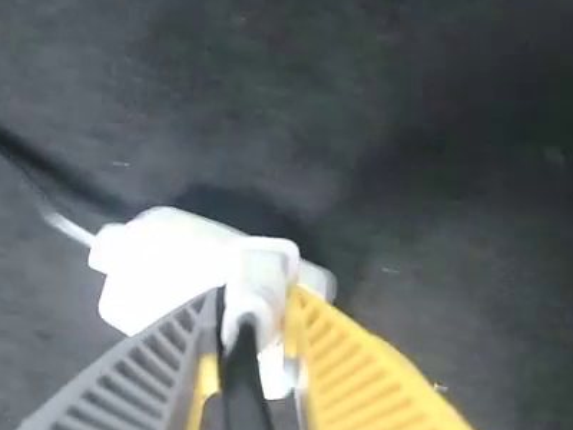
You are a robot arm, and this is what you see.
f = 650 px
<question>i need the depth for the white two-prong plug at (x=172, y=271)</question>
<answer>14.9 cm</answer>
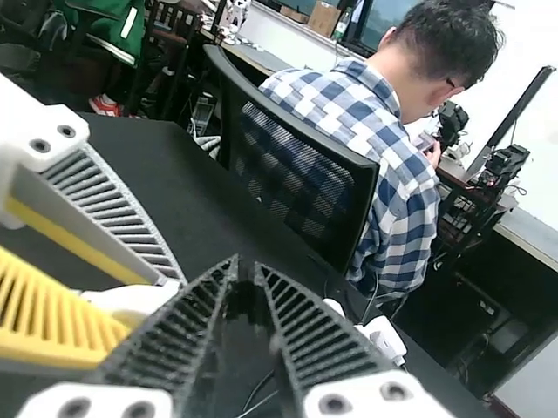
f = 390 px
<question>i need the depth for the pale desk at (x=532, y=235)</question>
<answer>124.7 cm</answer>
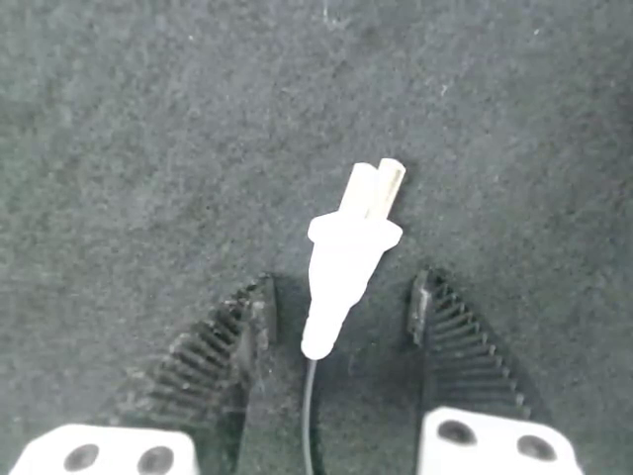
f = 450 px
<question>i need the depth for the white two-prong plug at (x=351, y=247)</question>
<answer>10.0 cm</answer>
